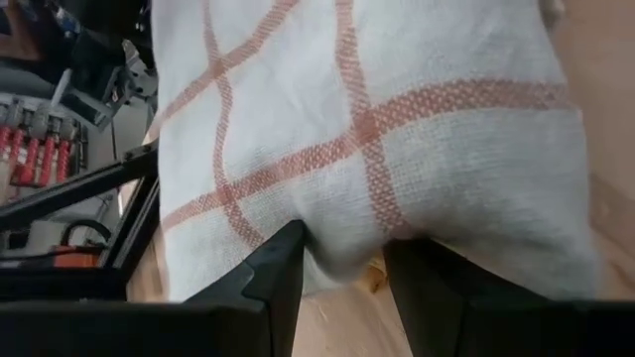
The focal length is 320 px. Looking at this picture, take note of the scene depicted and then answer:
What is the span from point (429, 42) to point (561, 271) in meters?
0.067

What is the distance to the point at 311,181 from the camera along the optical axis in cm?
9.8

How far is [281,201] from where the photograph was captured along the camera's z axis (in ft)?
0.356

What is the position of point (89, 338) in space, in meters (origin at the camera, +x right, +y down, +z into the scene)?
(-0.025, 0.018, 0.035)

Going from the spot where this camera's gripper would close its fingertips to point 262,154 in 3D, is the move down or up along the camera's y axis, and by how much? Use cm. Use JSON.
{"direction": "up", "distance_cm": 2.7}

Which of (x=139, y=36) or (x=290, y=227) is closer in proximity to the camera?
(x=290, y=227)

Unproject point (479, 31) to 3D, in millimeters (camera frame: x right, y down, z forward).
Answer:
(40, -35, 77)

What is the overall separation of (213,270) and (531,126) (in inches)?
4.57

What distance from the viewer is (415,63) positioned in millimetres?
81

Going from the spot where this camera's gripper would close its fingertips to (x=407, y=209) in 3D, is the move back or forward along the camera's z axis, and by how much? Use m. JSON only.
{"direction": "back", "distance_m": 0.028}

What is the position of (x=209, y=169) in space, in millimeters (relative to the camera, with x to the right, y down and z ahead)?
(-45, -4, 138)

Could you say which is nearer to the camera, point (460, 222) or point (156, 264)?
point (460, 222)

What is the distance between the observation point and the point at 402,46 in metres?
0.083

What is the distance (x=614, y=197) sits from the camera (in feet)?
0.354

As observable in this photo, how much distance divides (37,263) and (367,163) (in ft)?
1.571

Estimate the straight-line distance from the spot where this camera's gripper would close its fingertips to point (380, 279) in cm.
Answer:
6.7

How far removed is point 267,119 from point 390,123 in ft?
0.175

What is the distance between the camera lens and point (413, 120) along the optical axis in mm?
80

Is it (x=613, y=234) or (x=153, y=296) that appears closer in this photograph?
(x=613, y=234)

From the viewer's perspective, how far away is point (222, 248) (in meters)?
0.125

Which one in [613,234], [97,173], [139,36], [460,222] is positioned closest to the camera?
[460,222]

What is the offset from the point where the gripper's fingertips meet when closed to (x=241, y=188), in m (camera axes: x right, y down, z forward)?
(-0.038, -0.015, 0.012)

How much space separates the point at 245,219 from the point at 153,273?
329 mm

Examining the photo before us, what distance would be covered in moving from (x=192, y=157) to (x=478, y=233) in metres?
0.124

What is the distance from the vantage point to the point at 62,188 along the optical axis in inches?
13.27

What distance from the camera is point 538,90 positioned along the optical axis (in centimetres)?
7.8

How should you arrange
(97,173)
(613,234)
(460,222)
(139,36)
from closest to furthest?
(460,222) < (613,234) < (139,36) < (97,173)
